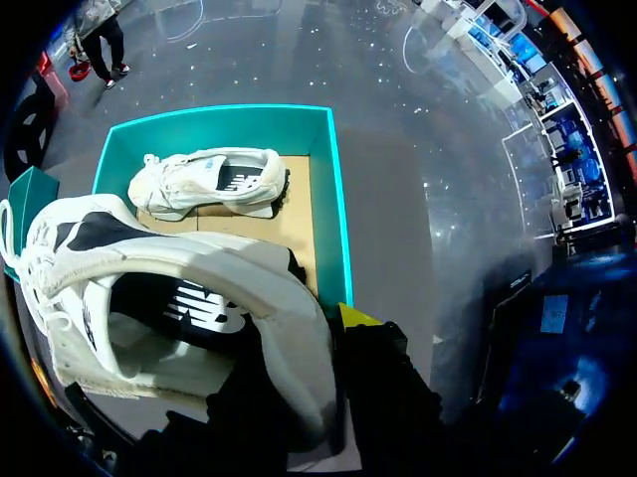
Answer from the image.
Please give distance of the shoebox @ [336, 198] from the surface at [179, 211].
Answer:
10.0 inches
I want to know how far the shoebox @ [336, 198] is from the camera.
Answer:
9.9 inches
So how far away from us is the surface at [391, 155] in this picture?
Answer:
18.1 inches
Tell me whether the surface at [179, 211] is closer to the camera than the surface at [272, 97].
Answer:
yes
